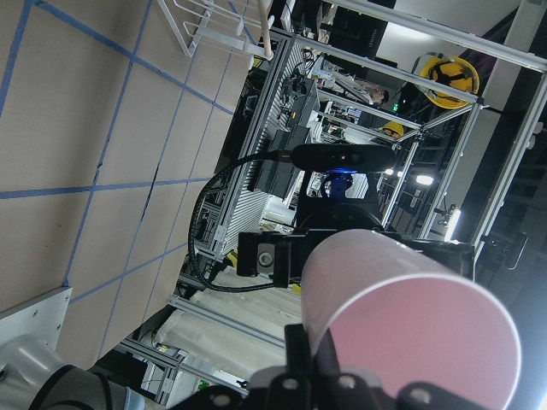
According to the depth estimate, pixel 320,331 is 13.4 cm from the camera.
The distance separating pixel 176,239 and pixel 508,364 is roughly 122.2 cm.
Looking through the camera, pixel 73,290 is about 78.7 cm away.
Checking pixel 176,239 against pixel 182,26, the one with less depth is pixel 182,26.
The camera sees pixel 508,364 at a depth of 15.3 cm.
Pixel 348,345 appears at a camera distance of 20.1 cm.
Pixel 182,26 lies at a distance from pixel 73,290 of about 57.7 cm.
